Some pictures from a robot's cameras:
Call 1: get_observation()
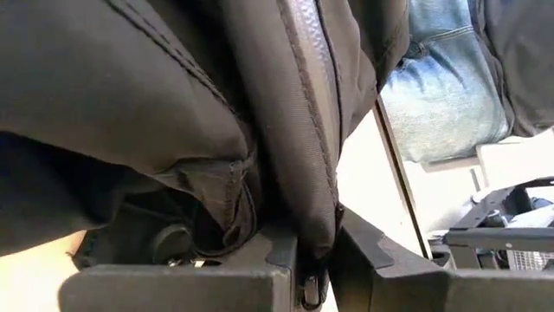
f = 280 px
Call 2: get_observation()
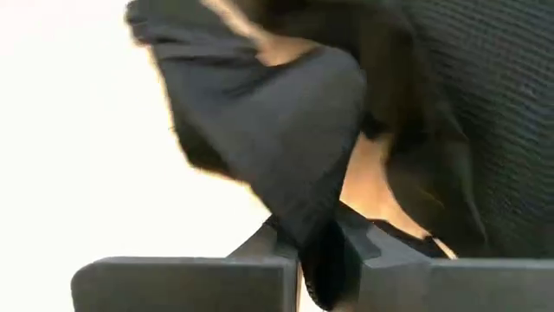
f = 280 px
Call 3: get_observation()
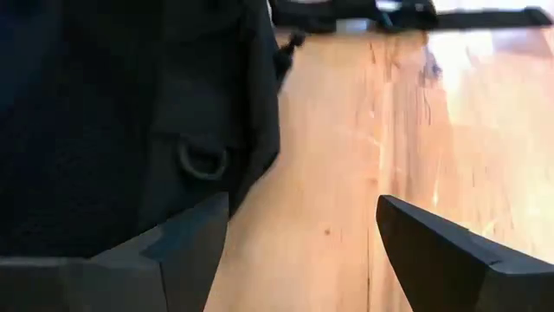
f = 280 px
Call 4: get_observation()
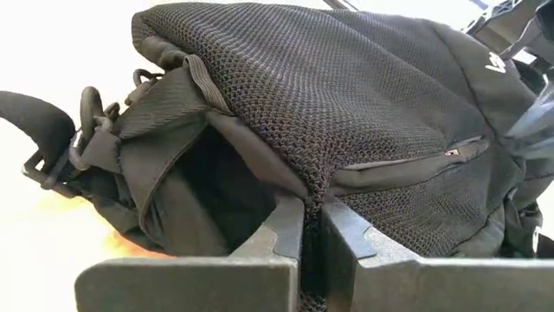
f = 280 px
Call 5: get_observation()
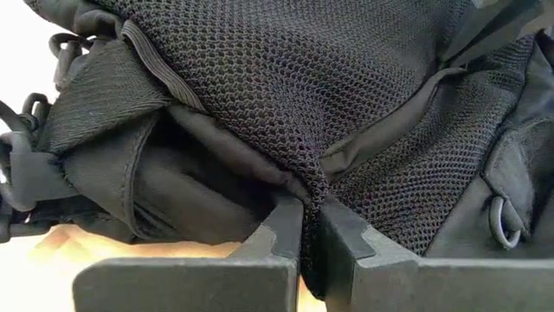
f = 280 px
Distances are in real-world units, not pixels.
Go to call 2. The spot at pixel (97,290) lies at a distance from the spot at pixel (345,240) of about 5.1cm.
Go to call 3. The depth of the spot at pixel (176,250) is 6.3cm.
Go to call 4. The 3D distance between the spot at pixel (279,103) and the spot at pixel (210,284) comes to 8.1cm.
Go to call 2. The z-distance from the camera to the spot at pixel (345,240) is 6.8cm.
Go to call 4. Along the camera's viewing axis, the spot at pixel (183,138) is 11.3cm out.
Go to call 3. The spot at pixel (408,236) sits 8.4cm from the camera.
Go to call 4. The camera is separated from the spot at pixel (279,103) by 10.7cm.
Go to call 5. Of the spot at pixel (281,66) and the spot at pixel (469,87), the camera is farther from the spot at pixel (469,87).
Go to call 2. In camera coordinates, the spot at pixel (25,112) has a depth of 20.9cm.
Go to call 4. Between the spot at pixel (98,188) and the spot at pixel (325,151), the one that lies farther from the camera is the spot at pixel (98,188).
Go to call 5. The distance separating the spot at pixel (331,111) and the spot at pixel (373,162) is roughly 2.9cm.
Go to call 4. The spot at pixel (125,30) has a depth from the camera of 27.7cm.
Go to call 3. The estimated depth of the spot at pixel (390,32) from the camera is 26.3cm.
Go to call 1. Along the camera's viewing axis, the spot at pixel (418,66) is 49.0cm out.
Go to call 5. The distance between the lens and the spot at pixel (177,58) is 9.2cm.
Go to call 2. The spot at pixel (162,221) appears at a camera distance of 18.9cm.
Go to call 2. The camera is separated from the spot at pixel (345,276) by 6.3cm.
